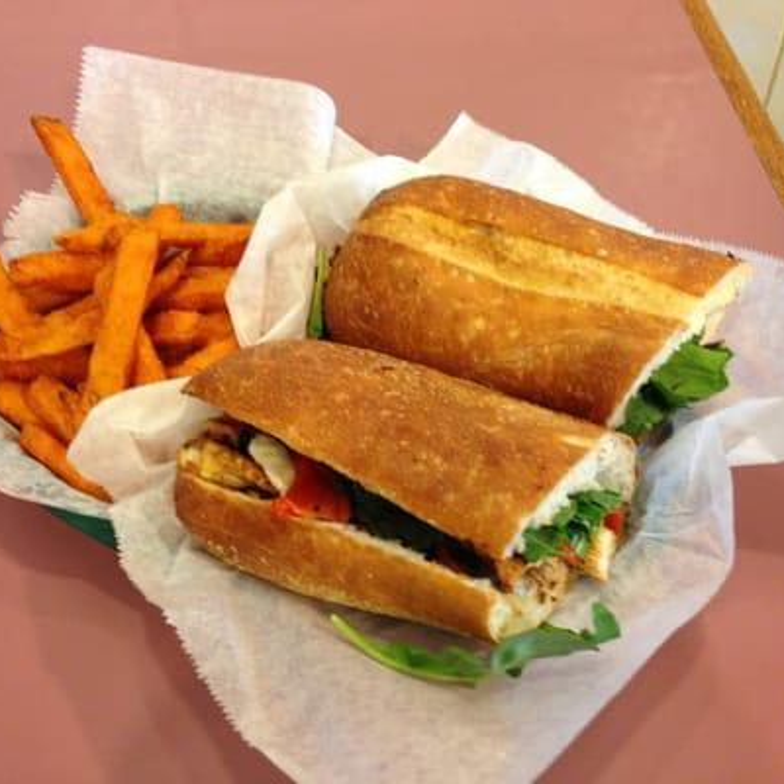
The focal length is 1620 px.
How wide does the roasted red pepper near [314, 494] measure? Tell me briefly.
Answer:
roughly 2.1 centimetres
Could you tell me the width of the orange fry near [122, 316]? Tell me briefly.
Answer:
The orange fry near [122, 316]: about 1.3 centimetres.
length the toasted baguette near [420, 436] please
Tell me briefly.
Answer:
14.5 centimetres end to end.
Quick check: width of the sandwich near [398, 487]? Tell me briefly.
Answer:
Probably around 8.0 centimetres.
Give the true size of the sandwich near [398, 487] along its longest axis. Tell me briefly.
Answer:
Maybe 14.6 centimetres.
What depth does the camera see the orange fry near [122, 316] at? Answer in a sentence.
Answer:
It's roughly 57.1 centimetres from the lens.
